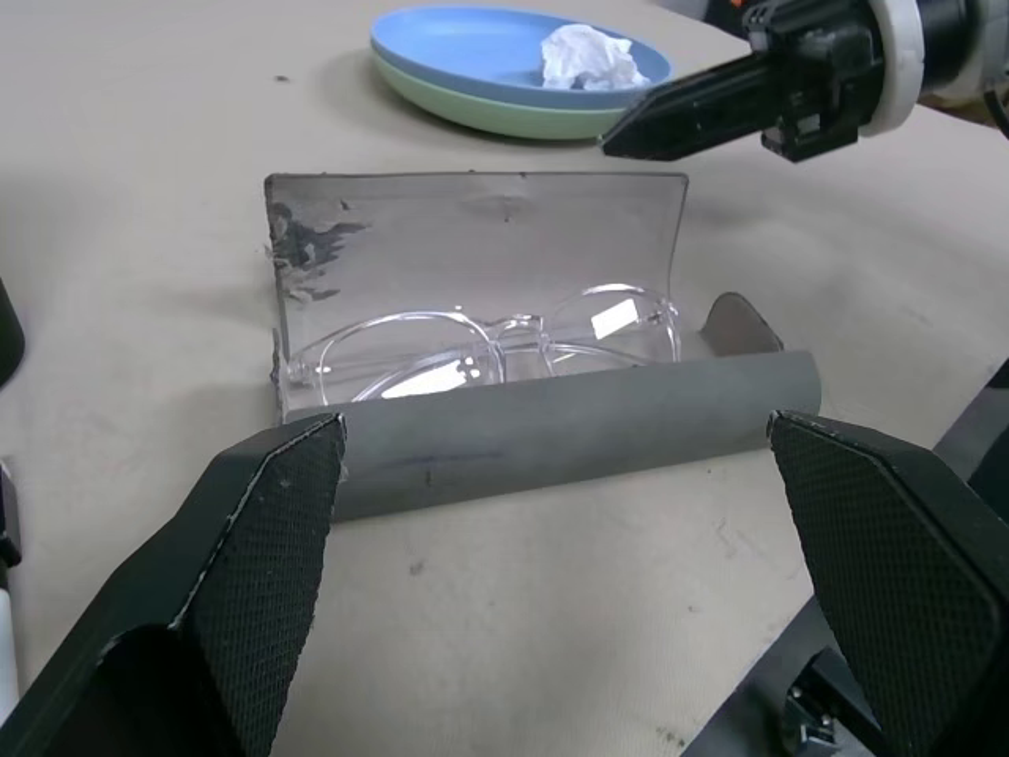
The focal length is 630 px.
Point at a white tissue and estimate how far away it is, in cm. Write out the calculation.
Position in the image: (587, 59)
Endpoints: (543, 56), (631, 56)
Size in the image = 631 − 543 = 88 px
True size ≈ 5.3 cm
Depth = focal length × true size / size in the image = 630 × 5.3 / 88 = 37.9 cm
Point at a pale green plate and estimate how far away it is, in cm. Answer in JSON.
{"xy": [481, 114], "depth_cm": 33.1}
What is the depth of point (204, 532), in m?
0.064
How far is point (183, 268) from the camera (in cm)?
22.5
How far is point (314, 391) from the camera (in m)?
0.184
